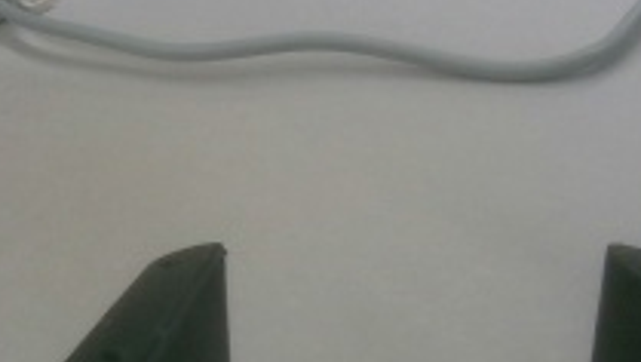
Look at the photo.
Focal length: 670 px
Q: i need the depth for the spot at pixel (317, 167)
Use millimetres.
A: Depth: 237mm.
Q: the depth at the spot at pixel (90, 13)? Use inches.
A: About 12.9in from the camera.
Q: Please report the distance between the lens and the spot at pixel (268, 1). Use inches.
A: Depth: 12.3in.
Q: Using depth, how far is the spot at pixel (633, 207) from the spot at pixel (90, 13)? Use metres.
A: Approximately 0.255m.
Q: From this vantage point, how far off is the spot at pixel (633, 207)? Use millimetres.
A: Around 204mm.
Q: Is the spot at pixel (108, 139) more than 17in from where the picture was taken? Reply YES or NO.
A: NO.
